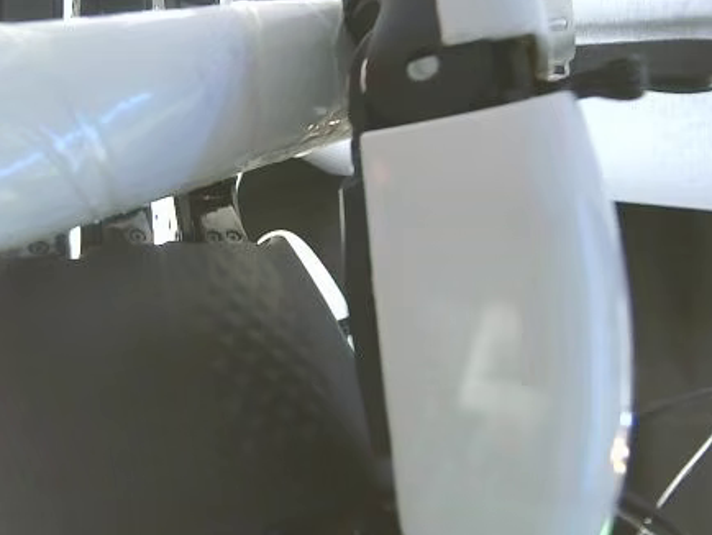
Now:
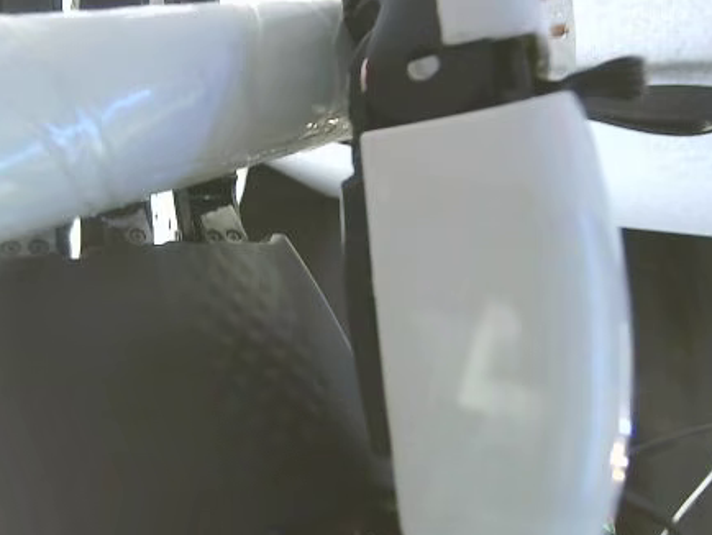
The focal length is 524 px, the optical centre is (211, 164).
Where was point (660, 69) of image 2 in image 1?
[666, 26]
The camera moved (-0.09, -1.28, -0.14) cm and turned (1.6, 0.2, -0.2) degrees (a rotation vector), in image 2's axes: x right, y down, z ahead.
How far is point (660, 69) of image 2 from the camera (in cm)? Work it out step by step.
Same point in image 1: (666, 26)
Lens distortion: too large to triangulate
Depth ~ 23.1 cm
